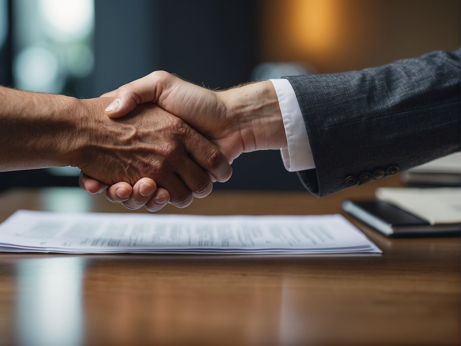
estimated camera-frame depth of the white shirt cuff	0.617 meters
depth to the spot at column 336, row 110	0.589 meters
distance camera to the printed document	0.612 meters
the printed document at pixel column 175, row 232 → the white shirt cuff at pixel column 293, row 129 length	0.129 meters
